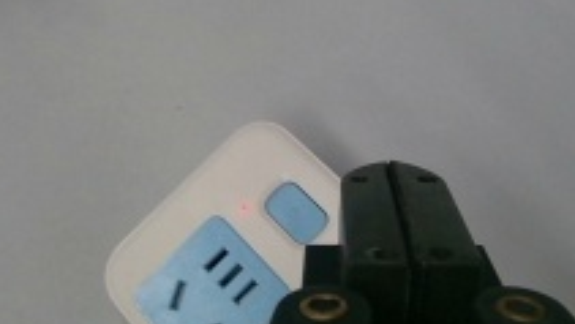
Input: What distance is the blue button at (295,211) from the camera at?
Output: 6.6 in
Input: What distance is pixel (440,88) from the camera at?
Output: 7.8 in
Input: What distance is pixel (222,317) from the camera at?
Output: 6.4 in
